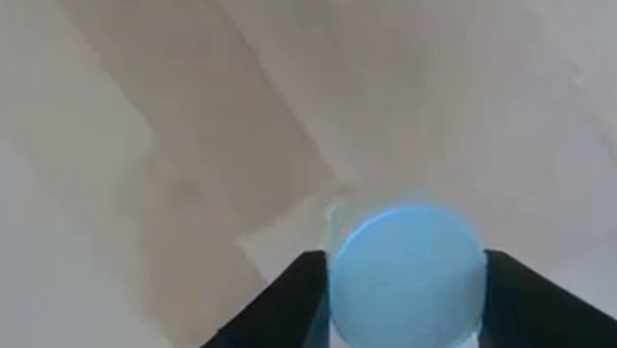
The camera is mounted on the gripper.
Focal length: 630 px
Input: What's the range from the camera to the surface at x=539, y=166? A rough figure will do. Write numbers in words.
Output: Twenty-four centimetres
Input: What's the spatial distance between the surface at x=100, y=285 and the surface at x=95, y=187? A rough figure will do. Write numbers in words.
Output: Four centimetres
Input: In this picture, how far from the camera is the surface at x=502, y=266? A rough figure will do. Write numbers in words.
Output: Nine centimetres
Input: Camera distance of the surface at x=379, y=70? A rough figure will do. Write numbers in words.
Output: Twenty-three centimetres
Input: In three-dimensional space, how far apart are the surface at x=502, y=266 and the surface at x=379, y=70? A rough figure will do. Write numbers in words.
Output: Fifteen centimetres
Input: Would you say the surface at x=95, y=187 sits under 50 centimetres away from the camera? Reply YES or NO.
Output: YES
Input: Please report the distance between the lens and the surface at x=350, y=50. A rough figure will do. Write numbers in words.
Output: Twenty-three centimetres
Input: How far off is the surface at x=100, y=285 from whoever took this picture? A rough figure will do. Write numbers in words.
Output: Twenty-six centimetres
